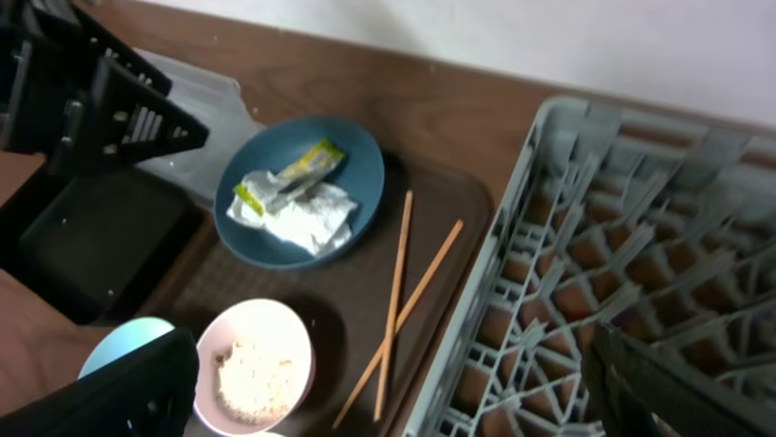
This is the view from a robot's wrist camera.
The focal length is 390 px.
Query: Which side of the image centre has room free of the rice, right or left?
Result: right
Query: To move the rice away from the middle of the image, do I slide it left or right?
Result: left
